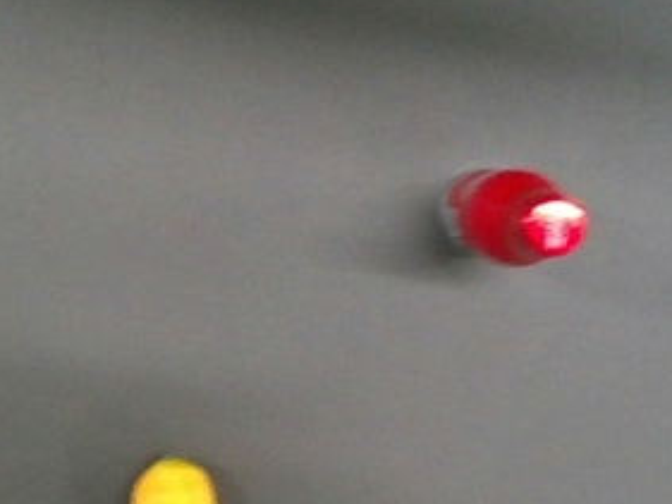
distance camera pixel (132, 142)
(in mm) 583
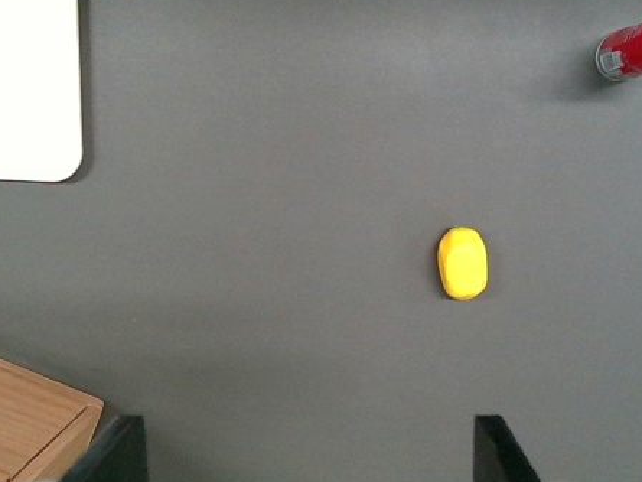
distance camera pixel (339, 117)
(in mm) 606
